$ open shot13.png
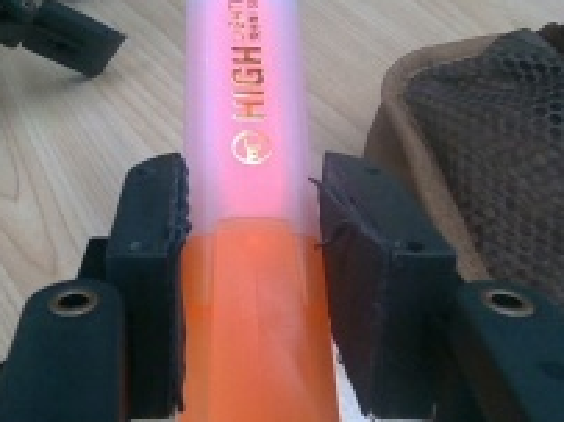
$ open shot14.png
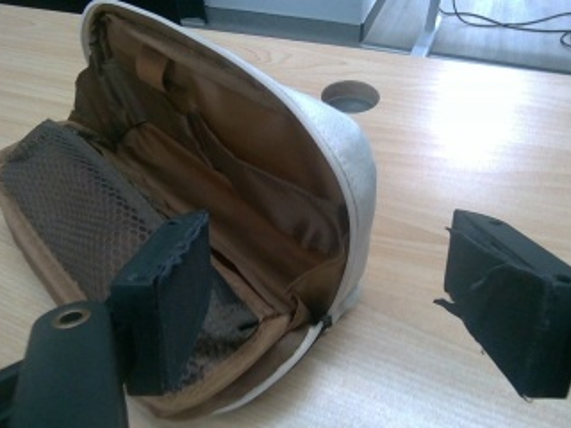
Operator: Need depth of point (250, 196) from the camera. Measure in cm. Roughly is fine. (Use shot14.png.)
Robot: Roughly 22 cm from the viewpoint.
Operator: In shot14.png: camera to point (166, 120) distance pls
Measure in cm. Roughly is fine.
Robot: Looks like 26 cm.
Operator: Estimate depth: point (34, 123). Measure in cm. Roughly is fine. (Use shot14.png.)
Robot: Roughly 34 cm from the viewpoint.
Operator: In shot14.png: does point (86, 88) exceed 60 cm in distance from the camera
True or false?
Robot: False.
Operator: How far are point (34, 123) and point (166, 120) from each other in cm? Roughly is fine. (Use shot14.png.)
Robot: Approximately 16 cm.
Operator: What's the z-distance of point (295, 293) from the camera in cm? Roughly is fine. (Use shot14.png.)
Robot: Close to 16 cm.
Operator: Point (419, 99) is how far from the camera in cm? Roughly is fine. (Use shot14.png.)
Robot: The depth is 32 cm.
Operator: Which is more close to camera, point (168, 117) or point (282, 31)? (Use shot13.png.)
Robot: It's point (282, 31).
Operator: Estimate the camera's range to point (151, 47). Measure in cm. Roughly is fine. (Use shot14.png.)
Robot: Roughly 20 cm.
